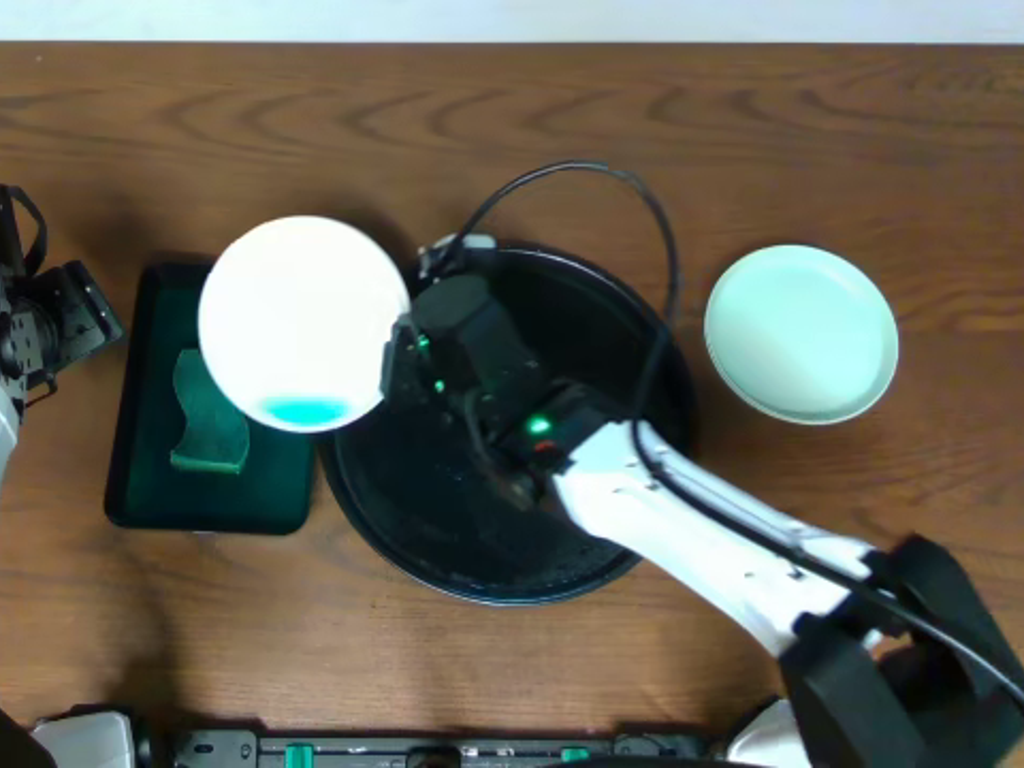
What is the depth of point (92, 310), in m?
0.73
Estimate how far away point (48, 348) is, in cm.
66.1
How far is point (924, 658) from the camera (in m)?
0.47
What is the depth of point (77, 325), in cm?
71.1
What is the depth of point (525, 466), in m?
0.61
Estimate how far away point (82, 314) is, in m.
0.71
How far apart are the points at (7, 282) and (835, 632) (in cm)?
50.4
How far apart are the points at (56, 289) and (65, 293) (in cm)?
0.7
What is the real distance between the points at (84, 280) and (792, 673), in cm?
54.4
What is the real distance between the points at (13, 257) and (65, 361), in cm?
11.8
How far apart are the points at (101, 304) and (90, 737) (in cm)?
30.6
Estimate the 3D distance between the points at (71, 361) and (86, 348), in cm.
1.4
